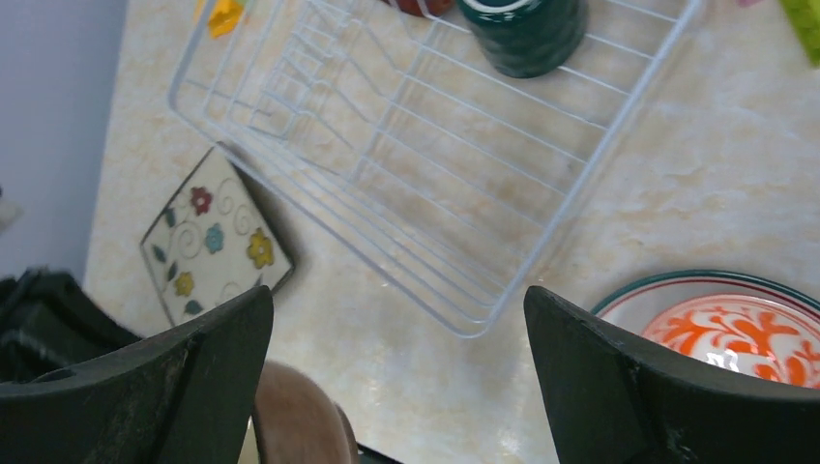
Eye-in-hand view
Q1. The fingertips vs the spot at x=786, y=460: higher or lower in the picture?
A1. higher

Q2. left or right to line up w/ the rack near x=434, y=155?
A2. right

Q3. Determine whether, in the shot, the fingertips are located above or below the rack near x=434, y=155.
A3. below

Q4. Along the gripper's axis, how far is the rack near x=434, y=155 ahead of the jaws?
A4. roughly 24.7 cm

